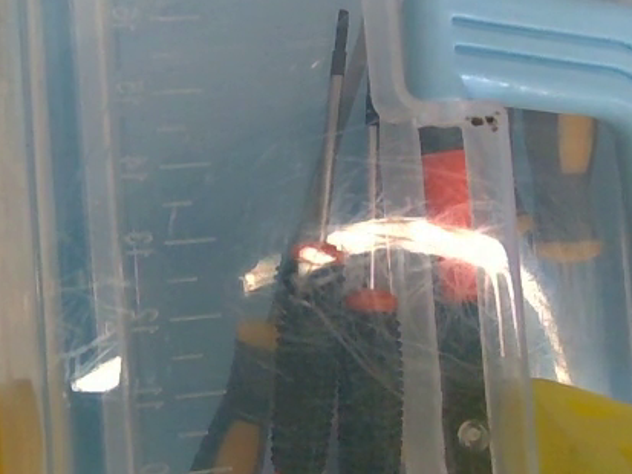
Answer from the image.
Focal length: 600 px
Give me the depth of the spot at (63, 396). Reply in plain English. Its depth is about 18.0 centimetres.
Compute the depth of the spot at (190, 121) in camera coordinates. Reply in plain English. It's about 19.6 centimetres away.
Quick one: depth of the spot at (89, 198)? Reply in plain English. 18.7 centimetres.
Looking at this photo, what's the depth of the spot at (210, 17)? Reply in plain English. I'd estimate 19.9 centimetres.
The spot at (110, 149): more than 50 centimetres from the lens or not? No.
